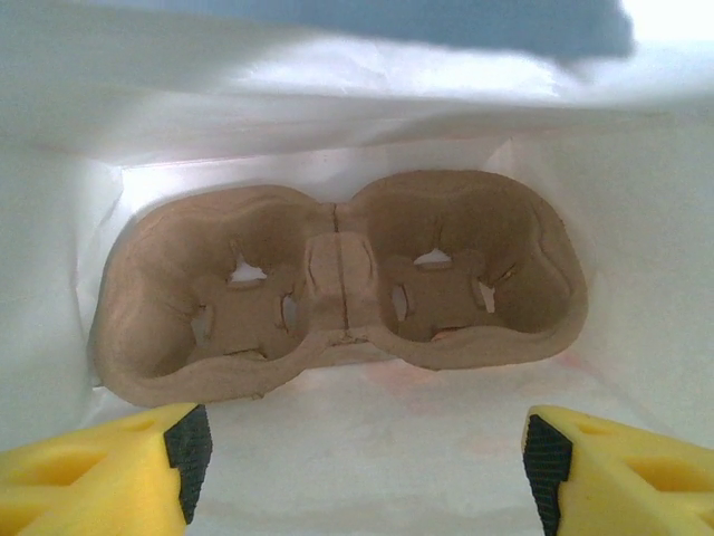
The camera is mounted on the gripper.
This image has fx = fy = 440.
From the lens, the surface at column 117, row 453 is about 6.8 centimetres away.
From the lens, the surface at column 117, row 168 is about 24.4 centimetres away.
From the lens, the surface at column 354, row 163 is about 25.1 centimetres away.
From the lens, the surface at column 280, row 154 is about 24.9 centimetres away.
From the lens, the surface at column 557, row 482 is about 7.7 centimetres away.
